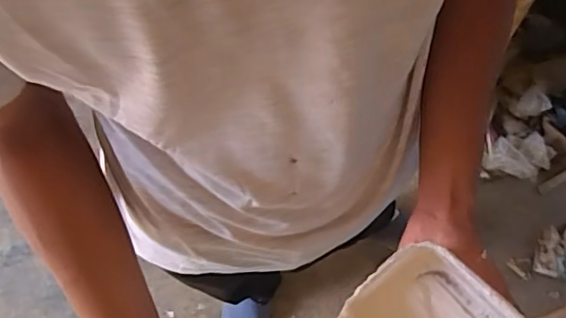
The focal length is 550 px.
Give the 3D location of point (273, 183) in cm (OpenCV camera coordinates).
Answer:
(-0.6, 1.9, 42.0)

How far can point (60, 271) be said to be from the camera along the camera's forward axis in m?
0.44

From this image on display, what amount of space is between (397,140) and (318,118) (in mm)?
137

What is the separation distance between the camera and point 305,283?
141.8 cm

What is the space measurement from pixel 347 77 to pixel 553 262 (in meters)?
1.32

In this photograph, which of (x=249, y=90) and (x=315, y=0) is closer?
(x=315, y=0)

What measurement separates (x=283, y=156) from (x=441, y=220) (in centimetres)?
16.8

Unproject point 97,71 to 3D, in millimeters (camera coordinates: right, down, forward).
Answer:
(-100, -47, 306)

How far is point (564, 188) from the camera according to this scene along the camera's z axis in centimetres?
147.9

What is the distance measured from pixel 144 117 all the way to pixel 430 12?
0.19m

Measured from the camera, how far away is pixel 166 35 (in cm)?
28.0

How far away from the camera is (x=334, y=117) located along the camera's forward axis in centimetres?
36.5

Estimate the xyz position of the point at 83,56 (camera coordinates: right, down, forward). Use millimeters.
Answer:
(-102, -52, 290)

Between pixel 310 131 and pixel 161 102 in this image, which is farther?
pixel 310 131

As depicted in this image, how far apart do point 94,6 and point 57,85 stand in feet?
0.27

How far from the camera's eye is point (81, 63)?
0.30 meters

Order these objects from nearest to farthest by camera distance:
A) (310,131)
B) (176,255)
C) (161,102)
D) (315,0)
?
(315,0) → (161,102) → (310,131) → (176,255)

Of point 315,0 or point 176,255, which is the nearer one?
point 315,0

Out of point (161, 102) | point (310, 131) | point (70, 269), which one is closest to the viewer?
point (161, 102)

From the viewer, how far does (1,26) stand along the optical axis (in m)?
0.26

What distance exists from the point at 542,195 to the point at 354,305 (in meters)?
1.21

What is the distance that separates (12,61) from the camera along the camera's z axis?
0.929ft

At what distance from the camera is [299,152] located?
1.309 feet
